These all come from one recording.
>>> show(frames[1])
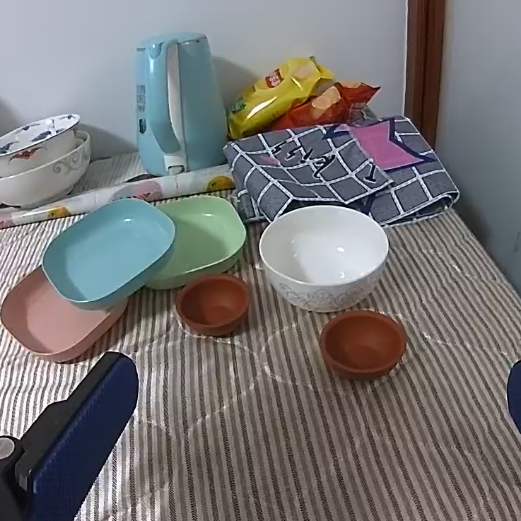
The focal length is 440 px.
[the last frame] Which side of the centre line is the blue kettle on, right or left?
left

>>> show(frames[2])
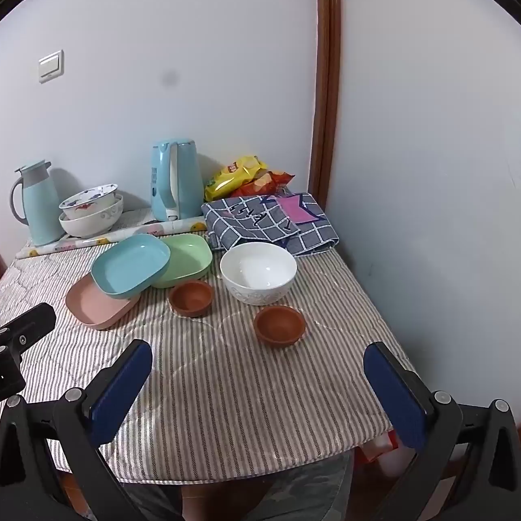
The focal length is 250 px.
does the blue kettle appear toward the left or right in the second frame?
left

